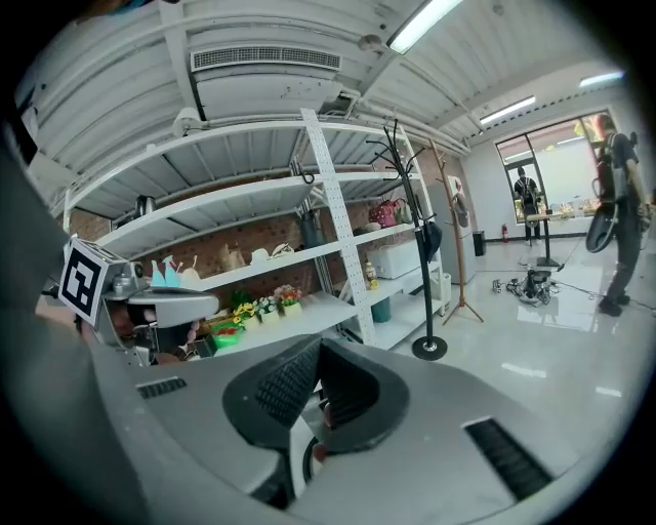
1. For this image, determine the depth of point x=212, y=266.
119.3 centimetres, roughly.
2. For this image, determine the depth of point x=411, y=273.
122.0 centimetres, roughly.
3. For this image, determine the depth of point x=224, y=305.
122.6 centimetres, roughly.
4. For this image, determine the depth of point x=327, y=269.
148.9 centimetres, roughly.
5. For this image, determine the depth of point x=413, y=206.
91.4 centimetres, roughly.
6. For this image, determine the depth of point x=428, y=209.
122.6 centimetres, roughly.
